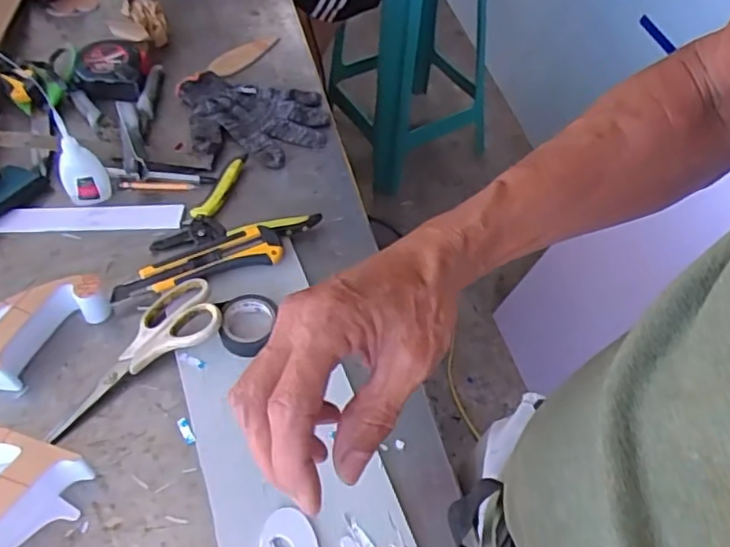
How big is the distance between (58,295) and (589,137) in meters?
0.47

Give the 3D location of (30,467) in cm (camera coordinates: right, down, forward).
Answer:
(-25.0, 14.5, 46.9)

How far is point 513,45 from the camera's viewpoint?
171.4cm

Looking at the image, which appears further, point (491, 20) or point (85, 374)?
point (491, 20)

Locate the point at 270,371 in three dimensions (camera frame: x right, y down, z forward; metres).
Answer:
(-0.043, 0.044, 0.285)

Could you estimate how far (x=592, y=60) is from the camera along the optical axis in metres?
1.75

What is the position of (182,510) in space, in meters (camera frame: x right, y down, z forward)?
(-0.143, 0.186, 0.492)

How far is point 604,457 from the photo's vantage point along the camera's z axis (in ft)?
0.85

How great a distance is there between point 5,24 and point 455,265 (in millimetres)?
854

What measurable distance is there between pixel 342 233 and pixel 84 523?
0.36 meters

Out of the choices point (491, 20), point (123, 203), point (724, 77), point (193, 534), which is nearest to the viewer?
point (724, 77)

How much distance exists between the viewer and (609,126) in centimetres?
36.6

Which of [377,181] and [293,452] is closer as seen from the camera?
[293,452]

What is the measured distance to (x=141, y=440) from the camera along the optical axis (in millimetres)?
527

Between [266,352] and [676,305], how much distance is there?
0.630ft

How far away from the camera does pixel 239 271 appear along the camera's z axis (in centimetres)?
62.3

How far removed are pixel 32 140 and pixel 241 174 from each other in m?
0.23

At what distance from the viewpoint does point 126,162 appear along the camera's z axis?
27.04 inches

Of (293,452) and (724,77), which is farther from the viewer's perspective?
(724,77)

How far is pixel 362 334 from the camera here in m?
0.28

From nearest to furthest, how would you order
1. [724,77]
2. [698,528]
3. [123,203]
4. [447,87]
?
[698,528]
[724,77]
[123,203]
[447,87]

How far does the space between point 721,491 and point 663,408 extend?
3.8cm

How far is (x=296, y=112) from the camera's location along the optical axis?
0.78 metres
